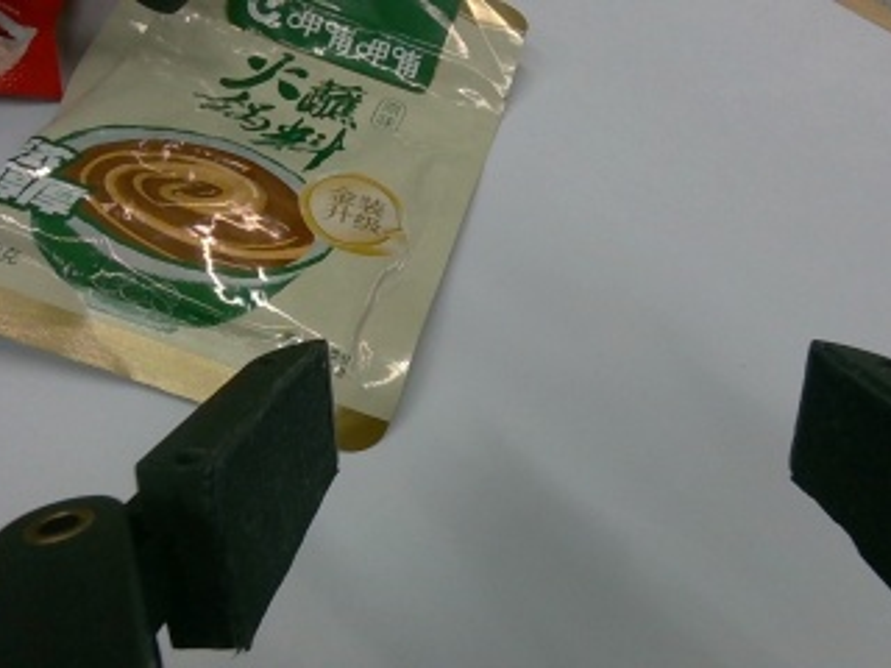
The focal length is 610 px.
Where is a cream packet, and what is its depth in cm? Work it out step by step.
Pixel: (215, 224)
Edges: (65, 105), (455, 237)
Size in the image = √((455 - 65)² + (237 - 105)²) = 412 px
Real size ≈ 11.0 cm
Depth = focal length × real size / size in the image = 610 × 11.0 / 412 = 16.3 cm
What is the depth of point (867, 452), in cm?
8.0
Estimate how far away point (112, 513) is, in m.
0.06
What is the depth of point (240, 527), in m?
0.07
